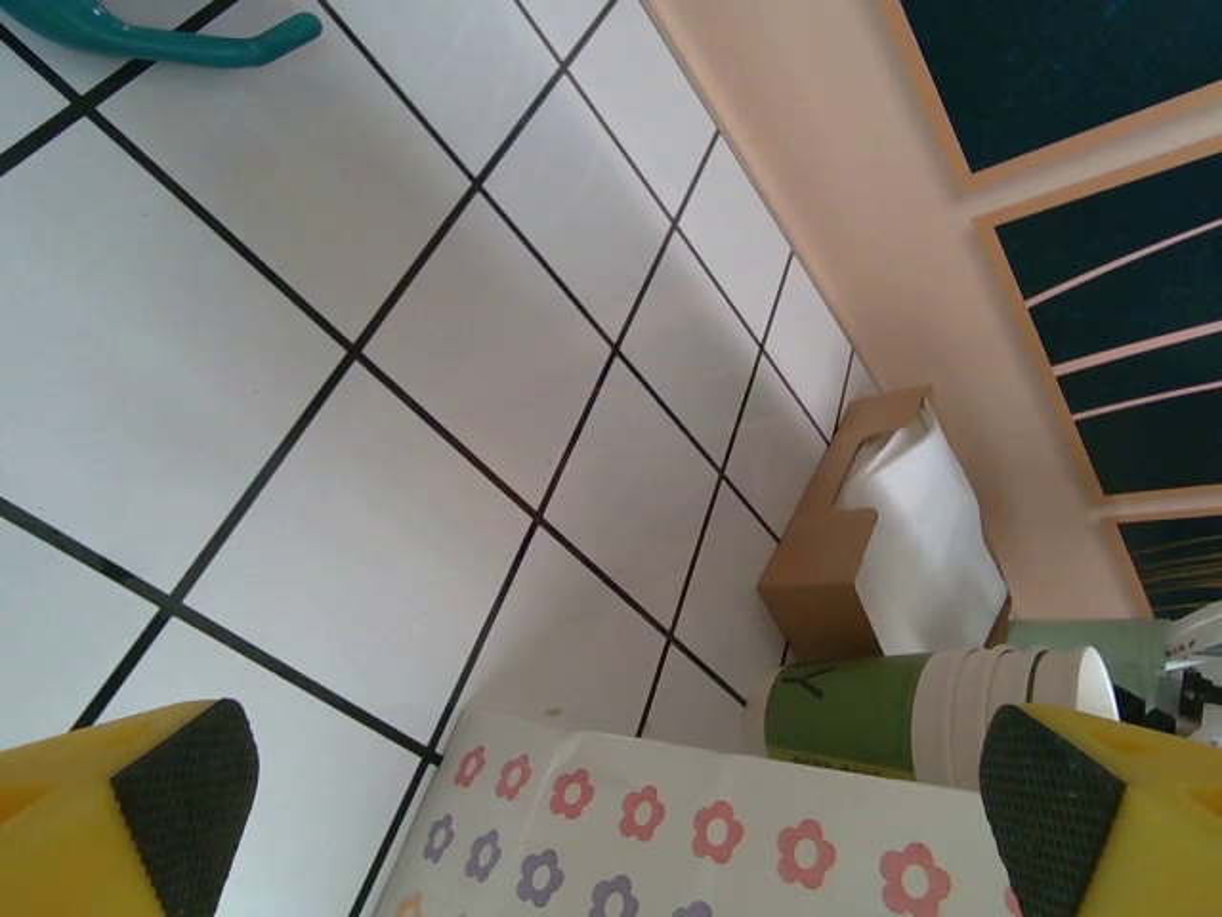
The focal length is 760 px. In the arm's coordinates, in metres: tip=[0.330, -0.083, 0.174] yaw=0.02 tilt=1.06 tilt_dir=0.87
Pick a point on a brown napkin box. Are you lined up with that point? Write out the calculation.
Brown napkin box: at (831, 570)
Where the gripper would land if it went straight down: (143, 692)
Offset right in the image ~ 0.312 m
Offset up in the image ~ 0.055 m
Image right, in the arm's axes = (cos(yaw), sin(yaw)) = (cos(0.02), sin(0.02)) = (1.000, 0.020)
Image up, in the arm's axes = (-sin(yaw), cos(yaw)) = (-0.020, 1.000)
Move = offset right * image right + offset up * image up = 0.312 * (1.000, 0.020) + 0.055 * (-0.020, 1.000) = (0.311, 0.061) m
Target = tip + move = (0.330, -0.083) + (0.311, 0.061) = (0.641, -0.022) m
Distance to move = sqrt(0.311**2 + 0.061**2) = 0.317 m
Lined up (within 0.02 m)? 0.317 >= 0.02, so no
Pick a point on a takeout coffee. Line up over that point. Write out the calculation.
Takeout coffee: at (883, 711)
Where the gripper would land if it went straight down: (143, 692)
Offset right in the image ~ 0.281 m
Offset up in the image ~ -0.016 m
Image right, in the arm's axes = (cos(yaw), sin(yaw)) = (cos(0.02), sin(0.02)) = (1.000, 0.020)
Image up, in the arm's axes = (-sin(yaw), cos(yaw)) = (-0.020, 1.000)
Move = offset right * image right + offset up * image up = 0.281 * (1.000, 0.020) + (-0.016) * (-0.020, 1.000) = (0.281, -0.010) m
Target = tip + move = (0.330, -0.083) + (0.281, -0.010) = (0.611, -0.093) m
Distance to move = sqrt(0.281**2 + (-0.010)**2) = 0.281 m
Lined up before moving (within 0.02 m)? 0.281 >= 0.02, so no
